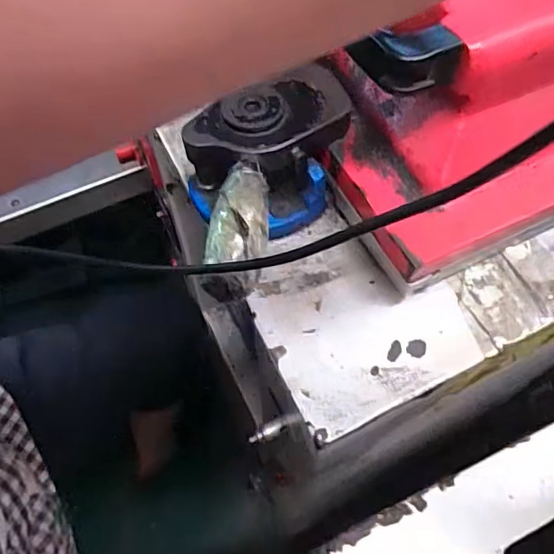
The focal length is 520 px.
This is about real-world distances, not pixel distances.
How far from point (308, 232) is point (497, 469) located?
19.4 centimetres

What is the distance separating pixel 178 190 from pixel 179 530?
760 millimetres

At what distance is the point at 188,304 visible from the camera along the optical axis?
0.773 meters

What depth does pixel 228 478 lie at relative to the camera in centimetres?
98.6

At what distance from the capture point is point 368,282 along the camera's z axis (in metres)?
0.359

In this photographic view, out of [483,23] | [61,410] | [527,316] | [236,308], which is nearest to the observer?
[483,23]

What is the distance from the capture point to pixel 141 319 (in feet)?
2.521

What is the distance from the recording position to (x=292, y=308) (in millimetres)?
349

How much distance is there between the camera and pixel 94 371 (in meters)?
0.812

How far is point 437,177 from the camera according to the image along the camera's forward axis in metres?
0.332

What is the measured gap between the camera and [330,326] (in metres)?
0.343

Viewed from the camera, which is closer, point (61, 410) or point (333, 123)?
point (333, 123)

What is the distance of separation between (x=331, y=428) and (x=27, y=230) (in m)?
0.481

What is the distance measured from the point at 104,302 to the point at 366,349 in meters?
0.506

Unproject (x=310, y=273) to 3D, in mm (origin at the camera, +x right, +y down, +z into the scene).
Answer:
(23, -2, 364)

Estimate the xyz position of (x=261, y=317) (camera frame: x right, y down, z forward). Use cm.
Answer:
(-1.0, 2.7, 34.6)

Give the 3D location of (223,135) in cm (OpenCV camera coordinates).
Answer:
(-3.4, -9.1, 33.5)

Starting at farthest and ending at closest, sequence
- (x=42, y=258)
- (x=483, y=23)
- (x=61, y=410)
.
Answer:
(x=61, y=410) → (x=42, y=258) → (x=483, y=23)

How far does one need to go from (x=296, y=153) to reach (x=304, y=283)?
8.8 cm

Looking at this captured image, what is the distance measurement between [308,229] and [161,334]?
473 mm

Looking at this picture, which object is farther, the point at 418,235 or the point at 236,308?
the point at 236,308

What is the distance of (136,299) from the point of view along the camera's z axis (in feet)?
2.476

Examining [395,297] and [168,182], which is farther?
[168,182]
